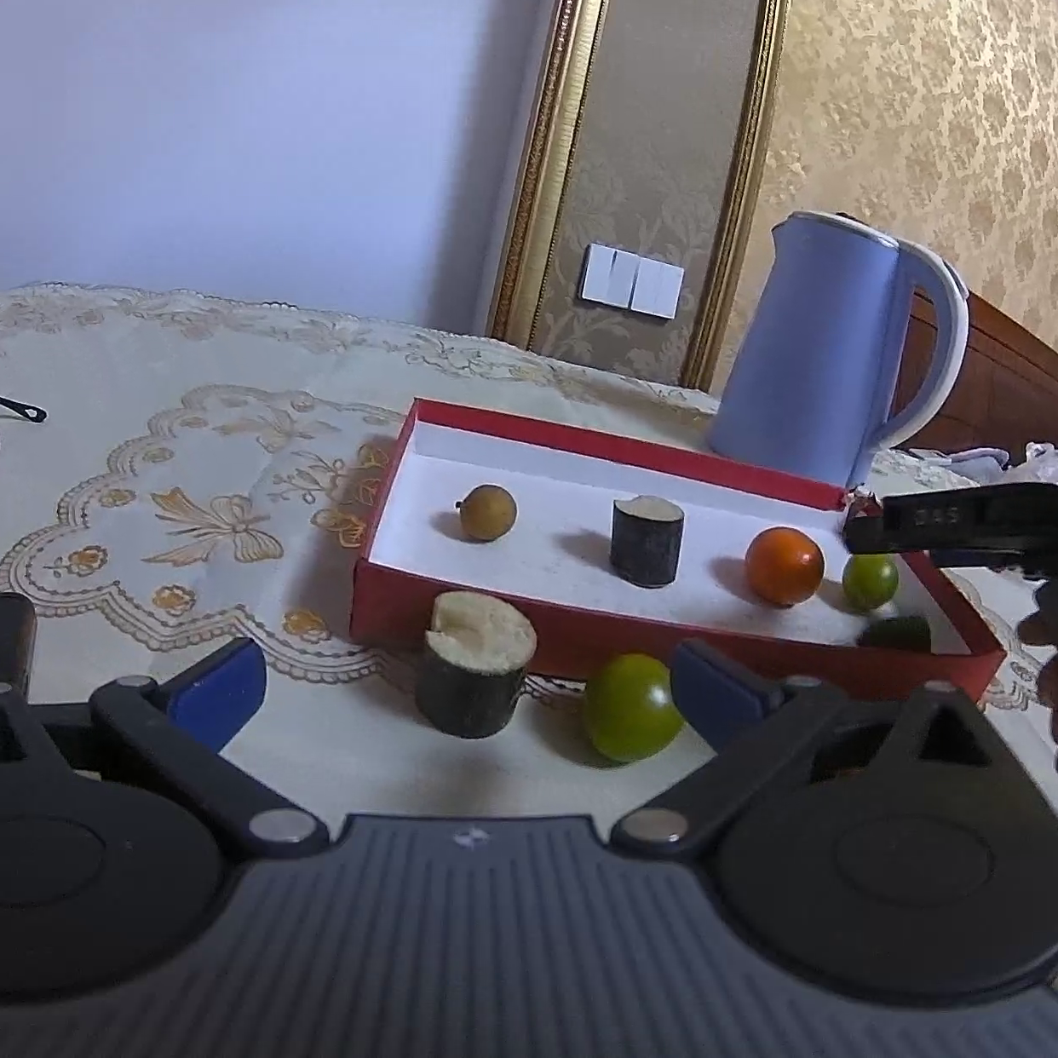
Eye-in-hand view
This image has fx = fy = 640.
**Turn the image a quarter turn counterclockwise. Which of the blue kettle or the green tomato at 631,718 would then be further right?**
the green tomato

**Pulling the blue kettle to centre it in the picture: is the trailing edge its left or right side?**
right

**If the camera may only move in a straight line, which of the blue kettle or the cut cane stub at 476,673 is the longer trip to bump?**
the blue kettle

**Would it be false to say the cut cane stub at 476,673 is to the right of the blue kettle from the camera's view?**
yes

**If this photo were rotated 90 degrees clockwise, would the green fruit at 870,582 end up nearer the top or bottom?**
bottom

